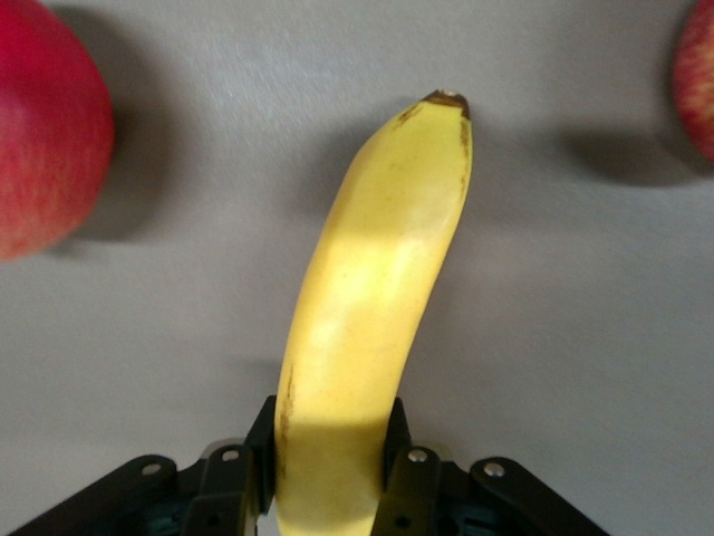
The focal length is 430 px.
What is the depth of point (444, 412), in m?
0.175
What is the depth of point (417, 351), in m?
0.168
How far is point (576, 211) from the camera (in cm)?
14.9
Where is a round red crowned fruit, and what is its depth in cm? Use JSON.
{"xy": [56, 105], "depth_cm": 10.4}
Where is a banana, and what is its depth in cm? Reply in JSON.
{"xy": [395, 212], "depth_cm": 11.5}
